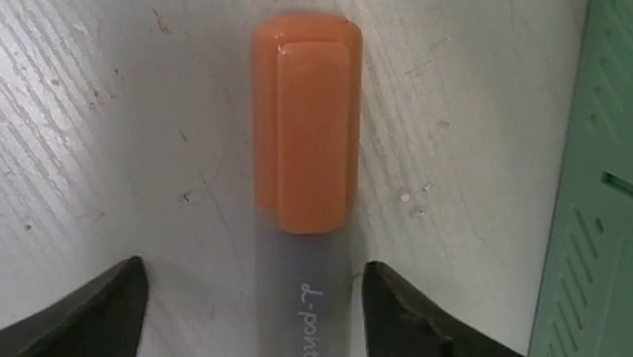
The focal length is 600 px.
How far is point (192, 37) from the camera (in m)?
0.13
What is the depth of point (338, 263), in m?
0.14
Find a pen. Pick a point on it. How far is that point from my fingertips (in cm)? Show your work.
Where the fingertips would meet: at (252, 273), depth ≈ 14.9 cm
Pen: at (303, 54), depth ≈ 11.9 cm
Ahead = object depth - fingertip depth = 11.9 - 14.9 = -3.0 cm
Right of the fingertips ≈ 1.1 cm
Down from the fingertips ≈ -4.6 cm
Distance = sqrt(ahead^2 + right^2 + down^2) = sqrt((-3.0)^2 + 1.1^2 + (-4.6)^2) = 5.6 cm
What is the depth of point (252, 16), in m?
0.13
